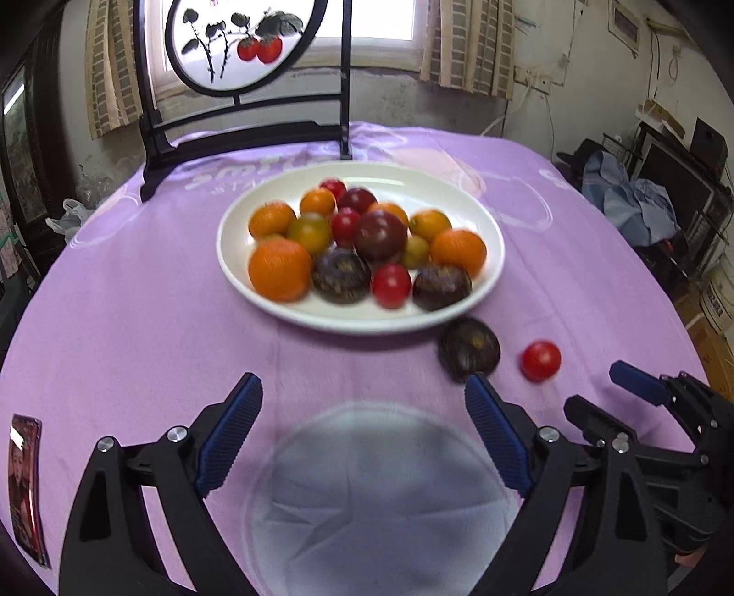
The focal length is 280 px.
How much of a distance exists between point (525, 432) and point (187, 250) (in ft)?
1.012

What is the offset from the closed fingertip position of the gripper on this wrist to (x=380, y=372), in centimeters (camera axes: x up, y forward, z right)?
(-1.1, 4.6, 1.1)

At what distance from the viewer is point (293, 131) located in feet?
1.249

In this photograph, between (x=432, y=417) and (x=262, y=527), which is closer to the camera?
(x=262, y=527)

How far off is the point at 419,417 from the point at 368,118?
41.92 inches

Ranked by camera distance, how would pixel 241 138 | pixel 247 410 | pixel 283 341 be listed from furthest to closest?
pixel 241 138, pixel 283 341, pixel 247 410

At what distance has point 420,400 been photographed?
165 millimetres

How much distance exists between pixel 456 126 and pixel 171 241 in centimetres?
108.6

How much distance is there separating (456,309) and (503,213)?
21.2cm

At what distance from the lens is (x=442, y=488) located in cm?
12.9

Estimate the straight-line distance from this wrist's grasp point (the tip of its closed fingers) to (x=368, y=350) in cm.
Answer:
5.6

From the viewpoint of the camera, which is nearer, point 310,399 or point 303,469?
point 303,469

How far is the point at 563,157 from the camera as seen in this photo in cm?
87.2

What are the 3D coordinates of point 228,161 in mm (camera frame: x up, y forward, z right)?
(237, 395, -226)

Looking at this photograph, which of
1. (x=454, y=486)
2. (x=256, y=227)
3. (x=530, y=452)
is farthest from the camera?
(x=256, y=227)

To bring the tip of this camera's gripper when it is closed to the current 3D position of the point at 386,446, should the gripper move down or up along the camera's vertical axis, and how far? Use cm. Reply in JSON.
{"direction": "down", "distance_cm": 4.8}

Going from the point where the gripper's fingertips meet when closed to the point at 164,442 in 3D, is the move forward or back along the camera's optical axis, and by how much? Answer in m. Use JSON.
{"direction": "back", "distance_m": 0.069}

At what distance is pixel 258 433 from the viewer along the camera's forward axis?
14.7 cm

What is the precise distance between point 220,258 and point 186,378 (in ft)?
0.299

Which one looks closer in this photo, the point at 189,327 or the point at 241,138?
the point at 189,327

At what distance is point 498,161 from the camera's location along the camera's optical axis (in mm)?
414

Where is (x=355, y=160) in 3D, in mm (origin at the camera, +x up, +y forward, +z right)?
(219, 397, -11)

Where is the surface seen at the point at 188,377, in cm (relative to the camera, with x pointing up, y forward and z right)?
(-5.3, 16.4, -12.1)

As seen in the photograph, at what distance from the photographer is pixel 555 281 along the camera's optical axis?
237 millimetres

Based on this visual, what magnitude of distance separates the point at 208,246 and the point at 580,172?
121.2cm

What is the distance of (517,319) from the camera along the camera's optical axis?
20.9 centimetres

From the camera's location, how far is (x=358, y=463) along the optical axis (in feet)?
0.456
